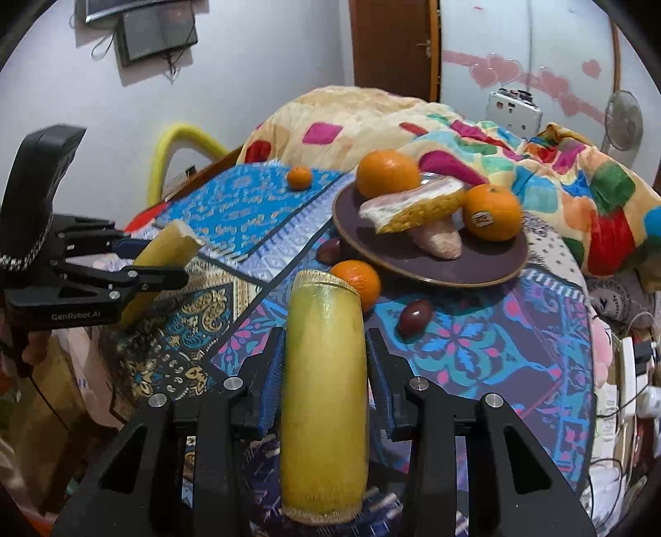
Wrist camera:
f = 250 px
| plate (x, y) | (488, 264) |
